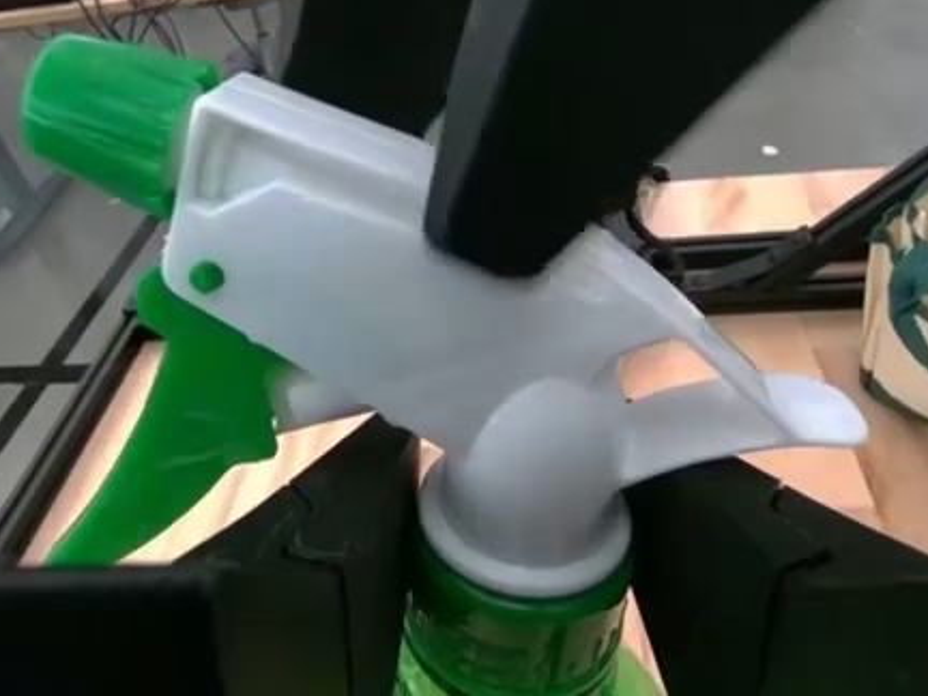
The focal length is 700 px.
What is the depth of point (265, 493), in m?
0.461
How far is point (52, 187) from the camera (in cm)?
266.6
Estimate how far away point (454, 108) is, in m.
0.062
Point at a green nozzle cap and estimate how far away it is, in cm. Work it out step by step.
Pixel: (110, 95)
Opposite edges: (28, 82), (182, 138)
Apparent size = √((182 − 28)² + (138 − 82)²) = 164 px
Real size ≈ 1.4 cm
Depth = focal length × real size / apparent size = 700 × 1.4 / 164 = 6.0 cm
